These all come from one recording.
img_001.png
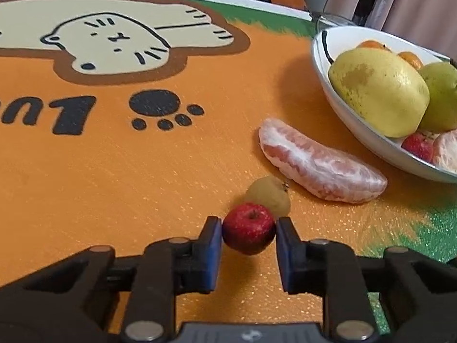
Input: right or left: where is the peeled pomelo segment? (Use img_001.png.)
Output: right
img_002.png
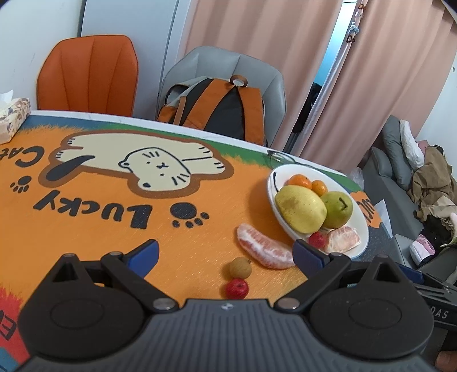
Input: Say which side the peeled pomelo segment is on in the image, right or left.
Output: right
